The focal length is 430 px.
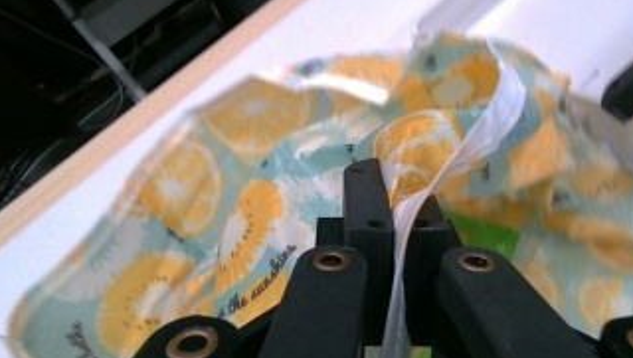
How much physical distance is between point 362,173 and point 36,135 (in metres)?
1.876

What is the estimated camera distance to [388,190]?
3.86 inches

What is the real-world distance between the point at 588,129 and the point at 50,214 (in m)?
0.455

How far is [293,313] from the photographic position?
63mm

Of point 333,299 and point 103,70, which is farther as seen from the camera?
point 103,70

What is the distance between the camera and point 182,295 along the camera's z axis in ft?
0.941

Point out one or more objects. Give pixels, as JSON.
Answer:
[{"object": "thin white ribbon handle", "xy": [485, 131]}]

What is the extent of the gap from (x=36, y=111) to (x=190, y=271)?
159.3 centimetres

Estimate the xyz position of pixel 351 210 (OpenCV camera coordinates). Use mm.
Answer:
(7, 7, 90)

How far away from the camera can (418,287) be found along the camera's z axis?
8.3cm

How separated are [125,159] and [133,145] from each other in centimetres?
1.8

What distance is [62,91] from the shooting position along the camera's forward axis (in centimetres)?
200.0

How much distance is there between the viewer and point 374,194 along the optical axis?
96 millimetres

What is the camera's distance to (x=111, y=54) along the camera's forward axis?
169.0 cm

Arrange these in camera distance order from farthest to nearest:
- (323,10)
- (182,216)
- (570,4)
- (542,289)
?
(323,10)
(570,4)
(182,216)
(542,289)

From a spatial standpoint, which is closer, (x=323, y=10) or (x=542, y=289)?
(x=542, y=289)

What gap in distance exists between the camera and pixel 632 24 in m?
0.317

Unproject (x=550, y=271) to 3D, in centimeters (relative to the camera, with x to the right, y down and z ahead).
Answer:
(12.3, 4.9, 21.4)
